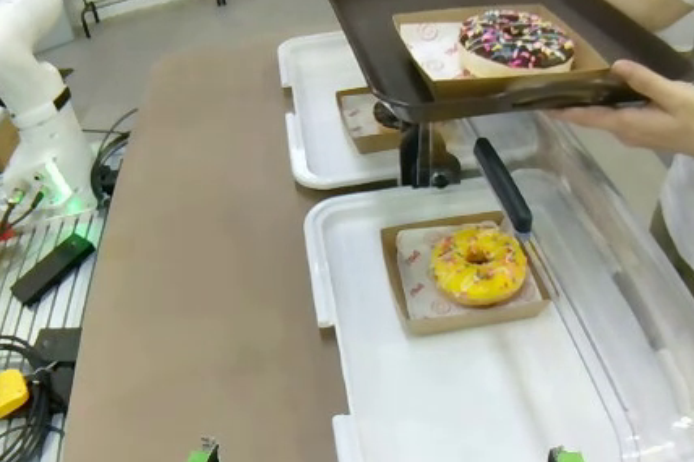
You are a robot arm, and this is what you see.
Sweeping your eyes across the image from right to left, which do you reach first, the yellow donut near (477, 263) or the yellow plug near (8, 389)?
the yellow donut

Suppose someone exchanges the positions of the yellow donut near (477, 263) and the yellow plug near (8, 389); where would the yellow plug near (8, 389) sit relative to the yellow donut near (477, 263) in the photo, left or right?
right

